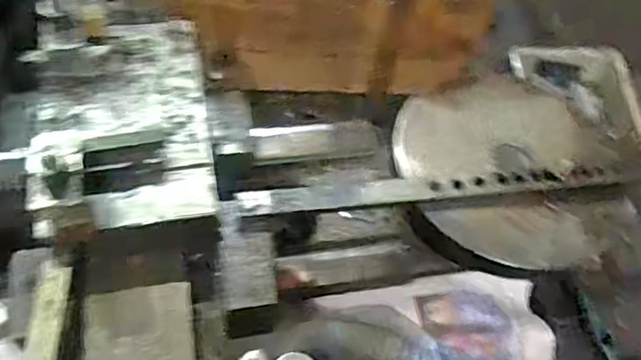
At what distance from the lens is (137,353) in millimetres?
391

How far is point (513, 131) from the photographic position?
0.544 metres

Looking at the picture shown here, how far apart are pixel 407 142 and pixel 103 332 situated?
28.2 cm

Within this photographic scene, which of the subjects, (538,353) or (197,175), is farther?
(538,353)

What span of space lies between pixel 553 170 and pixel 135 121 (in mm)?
321

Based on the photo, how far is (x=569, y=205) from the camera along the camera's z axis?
0.503m

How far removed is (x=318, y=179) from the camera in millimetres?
537

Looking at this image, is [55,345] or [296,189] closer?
[55,345]

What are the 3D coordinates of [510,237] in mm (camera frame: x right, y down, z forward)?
(145, 44, 492)

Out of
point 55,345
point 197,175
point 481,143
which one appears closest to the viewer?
point 55,345

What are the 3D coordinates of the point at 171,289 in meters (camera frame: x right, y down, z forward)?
(-0.100, 0.073, 0.418)

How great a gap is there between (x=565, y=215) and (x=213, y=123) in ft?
0.942

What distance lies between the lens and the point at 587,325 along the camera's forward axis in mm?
599

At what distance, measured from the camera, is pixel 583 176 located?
0.506m

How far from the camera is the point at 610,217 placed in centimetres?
51.3

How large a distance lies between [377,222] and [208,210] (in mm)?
162

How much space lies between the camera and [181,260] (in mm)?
443

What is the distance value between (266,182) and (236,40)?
0.197 meters

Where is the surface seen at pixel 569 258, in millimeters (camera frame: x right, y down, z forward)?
(190, 60, 494)

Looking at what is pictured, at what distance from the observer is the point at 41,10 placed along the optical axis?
1.364 feet

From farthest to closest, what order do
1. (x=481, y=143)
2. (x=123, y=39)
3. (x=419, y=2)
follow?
(x=419, y=2)
(x=481, y=143)
(x=123, y=39)

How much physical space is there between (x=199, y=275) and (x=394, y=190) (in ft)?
0.523

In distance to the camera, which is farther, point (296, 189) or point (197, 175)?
point (296, 189)
